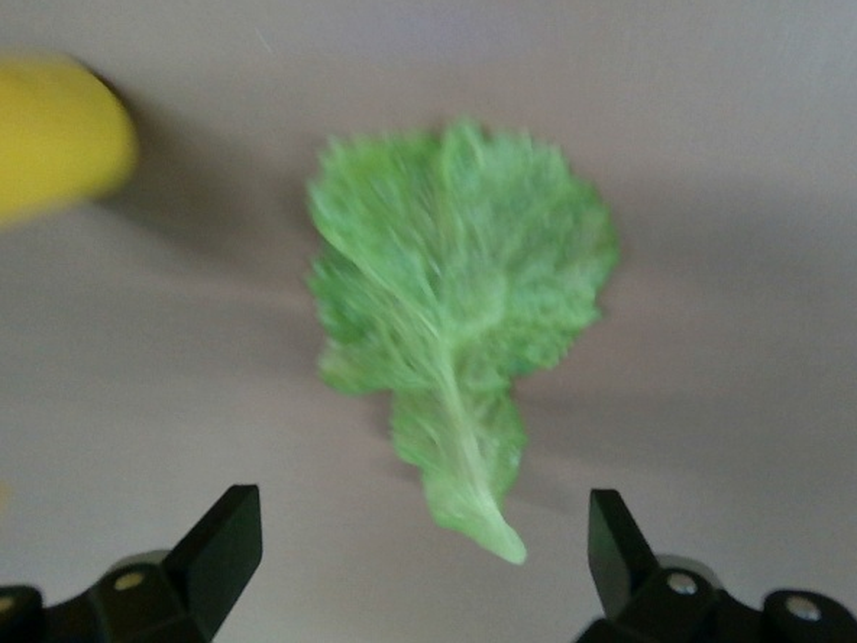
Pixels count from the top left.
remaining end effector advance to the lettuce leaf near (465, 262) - 2.0in
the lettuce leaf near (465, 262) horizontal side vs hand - right
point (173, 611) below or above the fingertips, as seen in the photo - below
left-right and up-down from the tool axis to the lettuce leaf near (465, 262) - right by 0.4in, up by 2.6in
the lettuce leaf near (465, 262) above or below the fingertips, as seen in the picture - above
